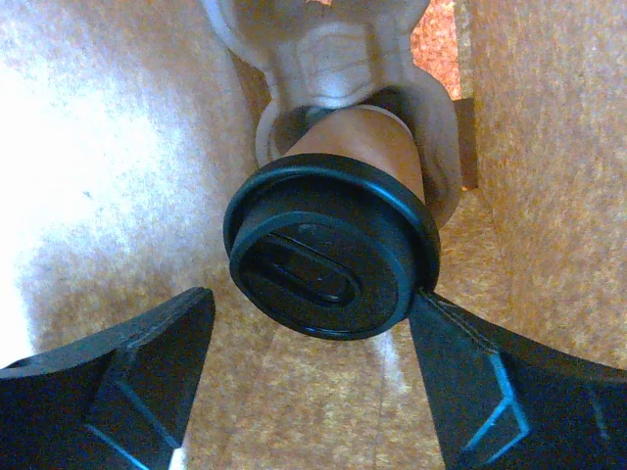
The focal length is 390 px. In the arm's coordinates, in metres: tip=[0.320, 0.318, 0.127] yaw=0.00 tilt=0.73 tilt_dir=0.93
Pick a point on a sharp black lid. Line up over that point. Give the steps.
Sharp black lid: pixel (329, 259)
Spot straight below the gripper: (303, 282)
Offset right in the picture ≈ 0.003 m
Offset up in the picture ≈ 0.013 m
Picture right, in the arm's axes = (cos(yaw), sin(yaw)) = (cos(0.00), sin(0.00)) = (1.000, 0.000)
Picture up, in the arm's axes = (-sin(yaw), cos(yaw)) = (0.000, 1.000)
Move = offset right * picture right + offset up * picture up = 0.003 * (1.000, 0.000) + 0.013 * (0.000, 1.000) = (0.003, 0.013) m
Target = tip + move = (0.320, 0.318) + (0.003, 0.013) = (0.323, 0.331) m
Length of the move = sqrt(0.003^2 + 0.013^2) = 0.013 m
Already lined up (within 0.02 m)? 0.013 < 0.02, so yes
